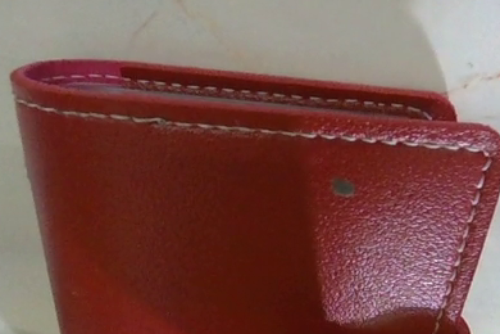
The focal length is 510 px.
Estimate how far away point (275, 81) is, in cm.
8.4
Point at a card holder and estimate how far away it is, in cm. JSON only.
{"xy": [241, 224], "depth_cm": 8.0}
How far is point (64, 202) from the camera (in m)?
0.081
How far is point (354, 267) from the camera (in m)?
0.083
